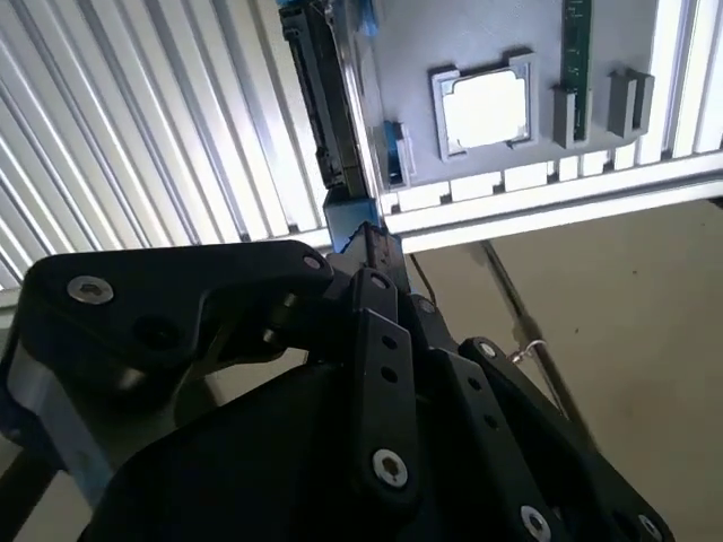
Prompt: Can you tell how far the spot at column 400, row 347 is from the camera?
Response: About 9.4 centimetres

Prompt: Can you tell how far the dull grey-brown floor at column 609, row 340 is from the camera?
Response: About 141.7 centimetres

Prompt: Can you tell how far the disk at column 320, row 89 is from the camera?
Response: About 15.0 centimetres

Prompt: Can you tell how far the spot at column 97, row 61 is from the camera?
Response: About 28.7 centimetres

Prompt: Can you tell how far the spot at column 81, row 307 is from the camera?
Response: About 6.9 centimetres

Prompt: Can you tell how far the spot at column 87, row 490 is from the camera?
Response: About 6.5 centimetres

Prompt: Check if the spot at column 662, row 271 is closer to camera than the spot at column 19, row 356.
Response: No

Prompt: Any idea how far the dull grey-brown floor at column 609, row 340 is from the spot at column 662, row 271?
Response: About 27.4 centimetres

